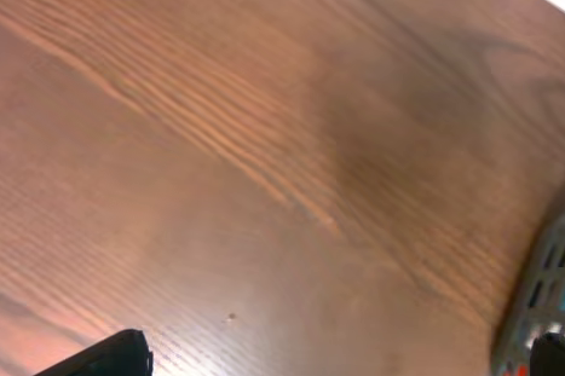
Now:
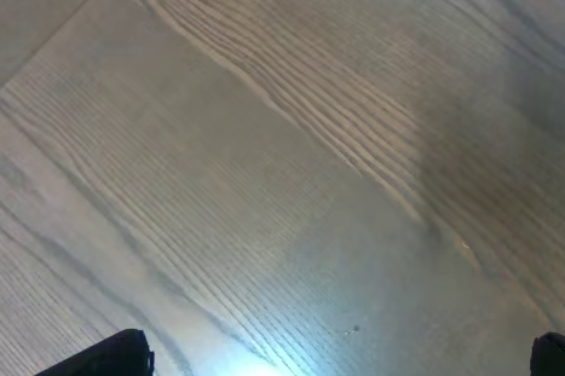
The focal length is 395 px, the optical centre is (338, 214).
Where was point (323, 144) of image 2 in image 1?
[176, 132]
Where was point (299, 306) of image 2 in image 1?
[168, 304]
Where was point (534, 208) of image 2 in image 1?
[389, 177]
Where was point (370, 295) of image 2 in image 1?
[242, 281]
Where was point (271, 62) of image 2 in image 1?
[107, 45]
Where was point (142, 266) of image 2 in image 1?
out of view
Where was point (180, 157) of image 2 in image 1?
[6, 159]
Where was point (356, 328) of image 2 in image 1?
[231, 316]
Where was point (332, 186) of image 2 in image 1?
[190, 175]
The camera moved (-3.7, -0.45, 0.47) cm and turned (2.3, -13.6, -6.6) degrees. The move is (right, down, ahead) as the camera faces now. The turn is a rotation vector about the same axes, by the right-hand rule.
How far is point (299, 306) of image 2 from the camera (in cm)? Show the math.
Match in image 1: (168, 304)
Lens distortion: small
With the camera's turn undone = (168, 304) rotated by (-2.3, 13.6, 6.6) degrees = (260, 300)
Parallax in x = 260 - 299 = -39 px
Pixels from centre = 260 - 338 = -78 px
Depth = (focal length * move right - pixels from centre * move ahead) / parallax = (395 * (-3.7) - (-78) * 0.47) / (-39) = (-1461.5 - (-36.66)) / (-39) = -1424.84 / (-39) = 36.5 cm
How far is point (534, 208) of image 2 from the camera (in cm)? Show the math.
Match in image 1: (389, 177)
Lens distortion: small
With the camera's turn undone = (389, 177) rotated by (-2.3, 13.6, 6.6) degrees = (492, 203)
Parallax in x = 492 - 534 = -42 px
Pixels from centre = 492 - 338 = 154 px
Depth = (focal length * move right - pixels from centre * move ahead) / parallax = (395 * (-3.7) - 154 * 0.47) / (-42) = (-1461.5 - 72.38) / (-42) = -1533.88 / (-42) = 36.5 cm
